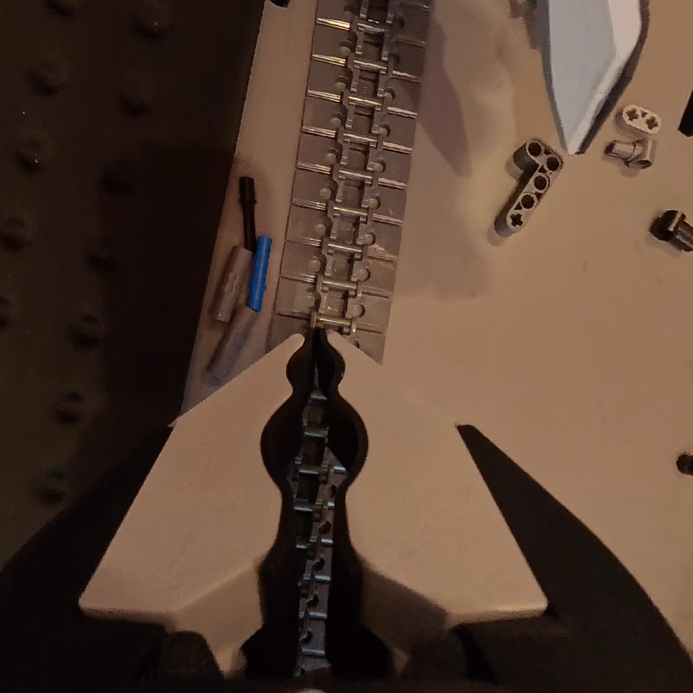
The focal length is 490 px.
Tell me the distance between the camera and the grey tread strip near <355, 138>. (Unit: meters) ~0.169 m
So how far away from us is the spot at <49, 628> in this picture (meters)? ~0.056 m
How far away does the spot at <36, 593> sit from the point where this was shot (meters)? ~0.060 m
Estimate the real-world distance between the grey tread strip near <355, 138> and the dark studded mat near <16, 176>. (Unit: meters) ~0.102 m
Depth estimate for the dark studded mat near <16, 176>, please. (Unit: meters) ~0.131 m
